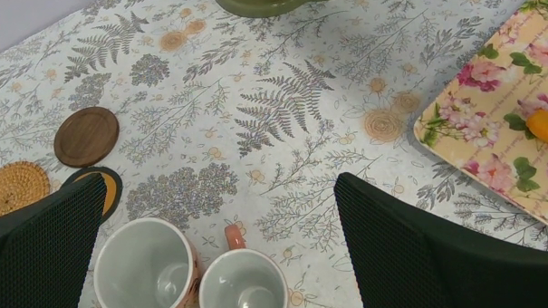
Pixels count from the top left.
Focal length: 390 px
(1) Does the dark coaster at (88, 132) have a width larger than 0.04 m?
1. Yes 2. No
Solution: 1
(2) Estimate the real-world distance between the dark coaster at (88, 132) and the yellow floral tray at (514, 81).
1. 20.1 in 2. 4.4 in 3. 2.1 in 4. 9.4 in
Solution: 1
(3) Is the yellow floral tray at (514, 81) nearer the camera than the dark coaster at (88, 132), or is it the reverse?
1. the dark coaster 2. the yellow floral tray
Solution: 2
